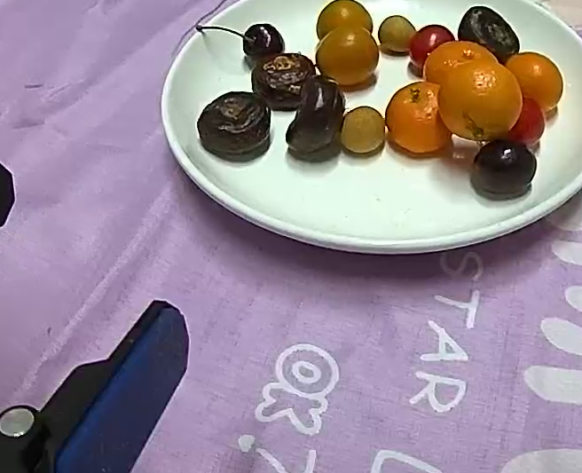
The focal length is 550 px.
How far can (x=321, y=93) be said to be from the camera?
285mm

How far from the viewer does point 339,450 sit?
0.199 m

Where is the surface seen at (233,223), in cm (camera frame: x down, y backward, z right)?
(-0.6, -27.7, -2.9)

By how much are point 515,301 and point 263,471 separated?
13.0 cm

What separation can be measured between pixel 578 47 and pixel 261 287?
0.235 m

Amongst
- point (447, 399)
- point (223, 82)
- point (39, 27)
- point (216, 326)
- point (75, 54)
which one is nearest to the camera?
point (447, 399)

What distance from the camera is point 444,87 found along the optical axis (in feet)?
0.816

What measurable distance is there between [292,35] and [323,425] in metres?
0.260

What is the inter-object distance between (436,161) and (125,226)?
6.62 inches

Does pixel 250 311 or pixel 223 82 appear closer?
pixel 250 311

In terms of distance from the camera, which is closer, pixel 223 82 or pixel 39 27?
pixel 223 82

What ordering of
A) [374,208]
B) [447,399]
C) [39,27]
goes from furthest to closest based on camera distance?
[39,27], [374,208], [447,399]

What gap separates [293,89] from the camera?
0.304m

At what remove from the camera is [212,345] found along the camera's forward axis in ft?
0.772

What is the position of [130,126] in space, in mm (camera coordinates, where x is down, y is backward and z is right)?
(-65, -332, -104)

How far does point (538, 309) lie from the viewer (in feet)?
0.723

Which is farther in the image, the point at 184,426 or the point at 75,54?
the point at 75,54

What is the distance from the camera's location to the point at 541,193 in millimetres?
239

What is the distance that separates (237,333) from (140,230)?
0.081m

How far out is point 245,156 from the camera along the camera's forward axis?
293mm

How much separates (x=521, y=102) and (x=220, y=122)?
153 millimetres

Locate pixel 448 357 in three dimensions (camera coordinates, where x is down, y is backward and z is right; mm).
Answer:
(51, -216, 63)

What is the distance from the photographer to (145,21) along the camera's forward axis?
0.420 meters
